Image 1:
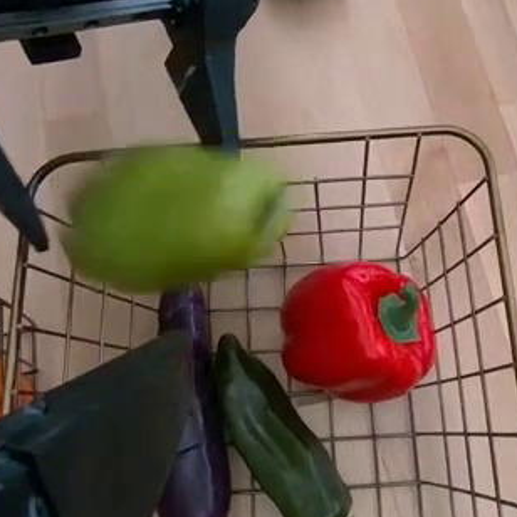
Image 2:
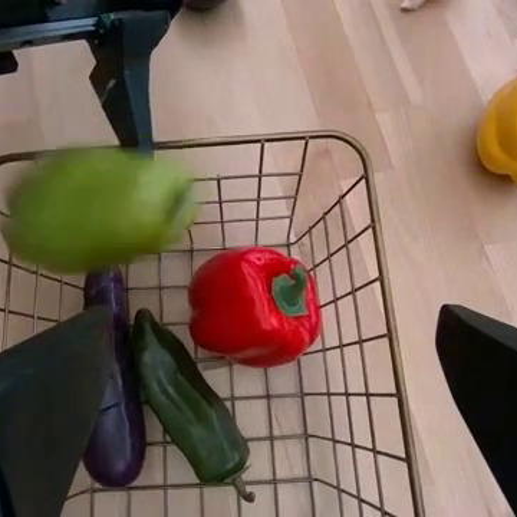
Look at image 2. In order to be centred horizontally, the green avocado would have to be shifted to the right.
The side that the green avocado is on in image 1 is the left.
